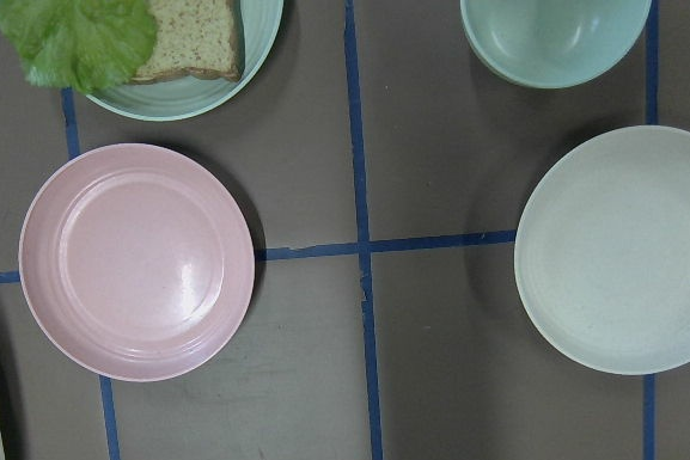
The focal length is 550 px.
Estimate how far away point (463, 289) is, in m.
0.48
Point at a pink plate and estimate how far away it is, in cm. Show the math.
Position in the image: (136, 257)
Edges: (136, 143), (136, 380)
Size in pixels = 380 - 143 = 237 px
Actual size: about 20.1 cm
Distance from the camera = focal length * actual size / size in pixels = 550 * 20.1 / 237 = 46.6 cm
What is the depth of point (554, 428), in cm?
49.5
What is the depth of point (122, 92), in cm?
45.7
